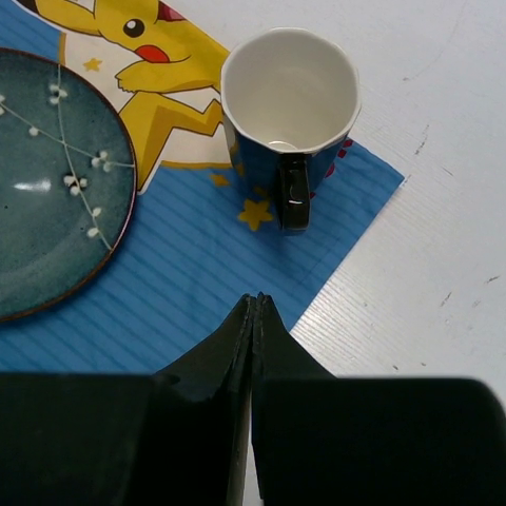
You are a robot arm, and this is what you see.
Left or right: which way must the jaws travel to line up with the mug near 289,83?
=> Right
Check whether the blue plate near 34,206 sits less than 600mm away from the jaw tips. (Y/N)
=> Y
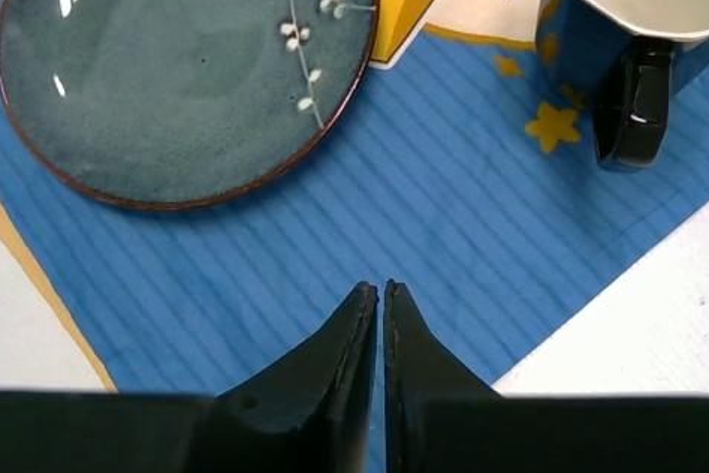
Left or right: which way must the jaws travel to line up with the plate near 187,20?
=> Left
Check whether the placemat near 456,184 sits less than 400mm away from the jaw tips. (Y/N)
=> Y
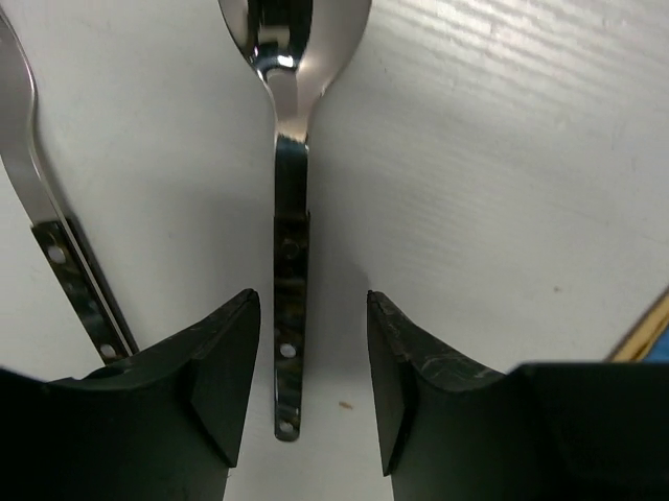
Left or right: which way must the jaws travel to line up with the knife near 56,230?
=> Left
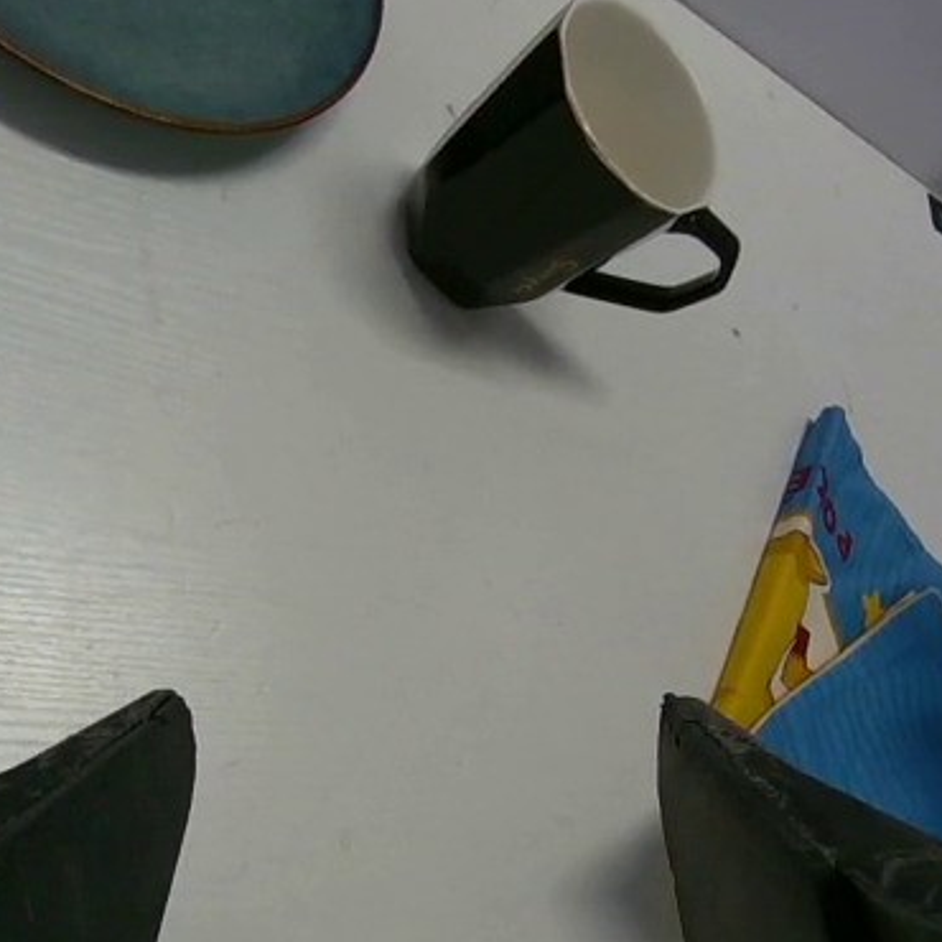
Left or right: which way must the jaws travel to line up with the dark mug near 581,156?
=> Right
